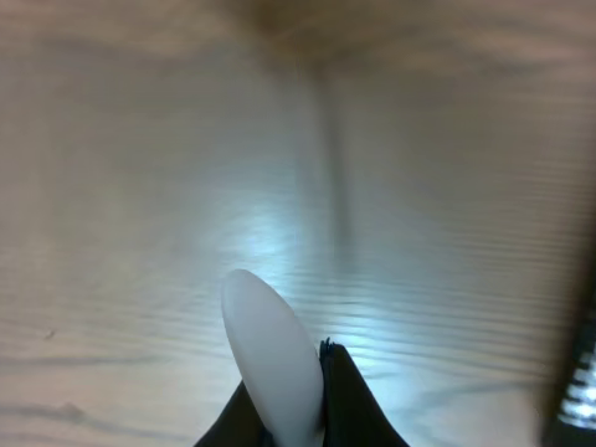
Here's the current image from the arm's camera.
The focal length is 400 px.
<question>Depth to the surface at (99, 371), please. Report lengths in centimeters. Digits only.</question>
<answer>25.9</answer>
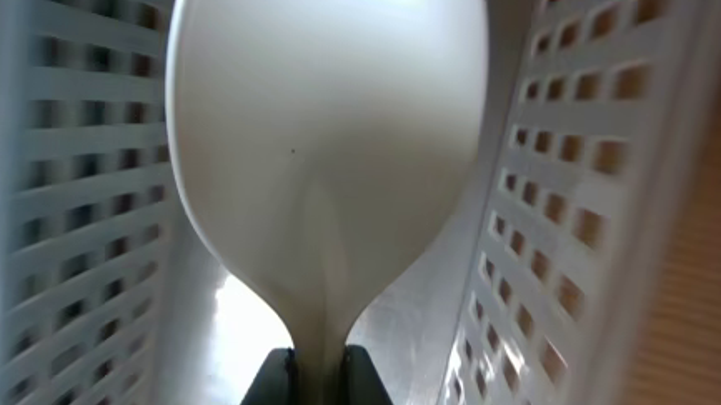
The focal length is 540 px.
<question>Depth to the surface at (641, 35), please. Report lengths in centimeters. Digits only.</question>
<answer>17.2</answer>
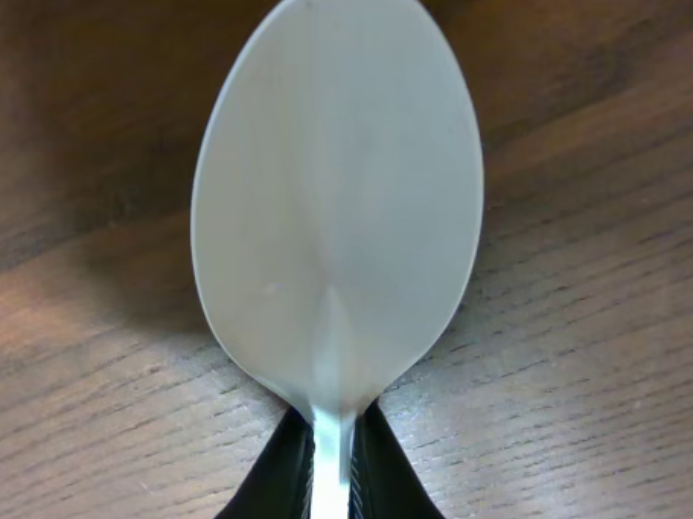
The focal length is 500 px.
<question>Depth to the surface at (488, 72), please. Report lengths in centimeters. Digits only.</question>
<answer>6.4</answer>
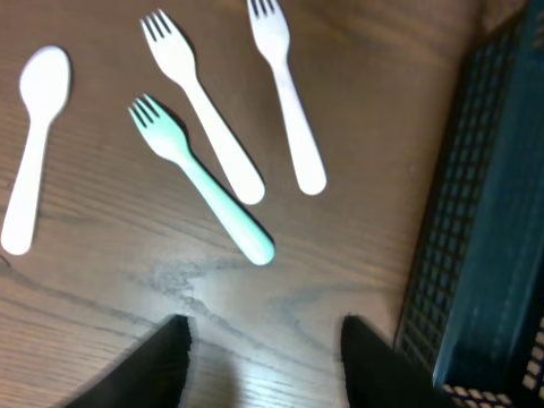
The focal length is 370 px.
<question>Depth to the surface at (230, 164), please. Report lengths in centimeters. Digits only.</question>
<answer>28.1</answer>
